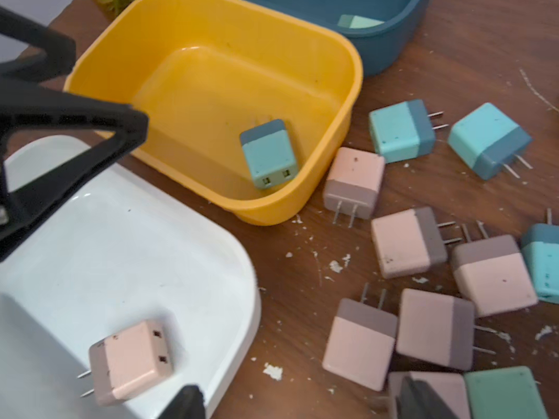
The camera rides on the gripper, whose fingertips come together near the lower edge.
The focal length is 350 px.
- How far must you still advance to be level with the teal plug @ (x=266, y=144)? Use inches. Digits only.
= 9
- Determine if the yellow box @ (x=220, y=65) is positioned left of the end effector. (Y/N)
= Y.
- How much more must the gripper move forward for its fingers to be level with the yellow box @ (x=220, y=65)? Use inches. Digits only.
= 14
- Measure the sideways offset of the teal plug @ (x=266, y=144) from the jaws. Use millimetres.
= left by 24
